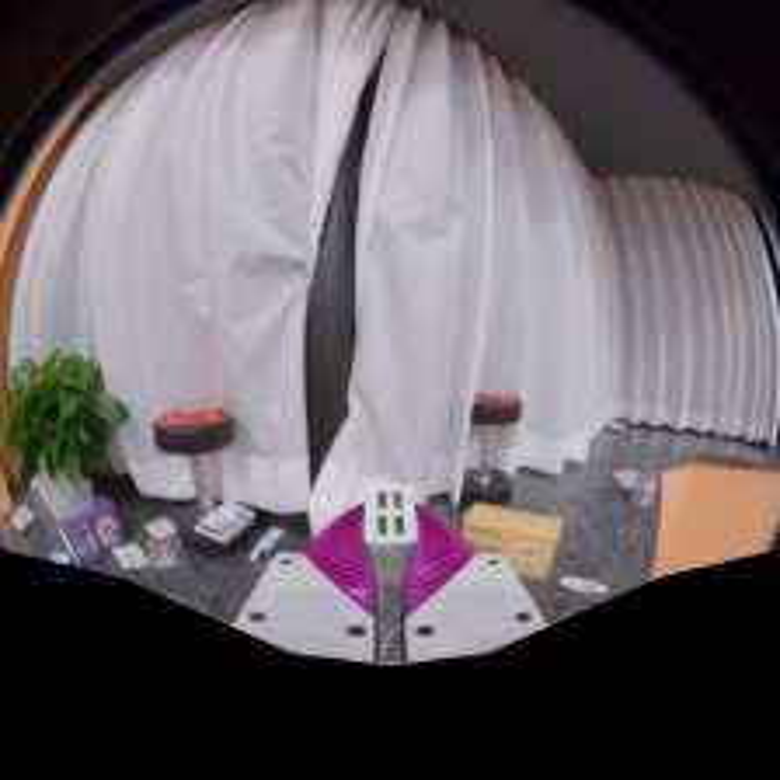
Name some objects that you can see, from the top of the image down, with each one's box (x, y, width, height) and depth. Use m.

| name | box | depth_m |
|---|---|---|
| white curtain | [310, 10, 303, 519] | 0.595 |
| red and black stool | [460, 393, 62, 112] | 0.735 |
| red and black stool | [153, 407, 80, 105] | 0.421 |
| white plastic packet | [613, 470, 28, 21] | 0.704 |
| yellow cardboard box | [463, 505, 101, 77] | 0.419 |
| white book | [198, 505, 56, 28] | 0.477 |
| white book | [195, 512, 59, 31] | 0.484 |
| white plastic packet | [146, 515, 32, 25] | 0.480 |
| white tube | [247, 529, 35, 32] | 0.542 |
| white plastic packet | [561, 578, 45, 17] | 0.347 |

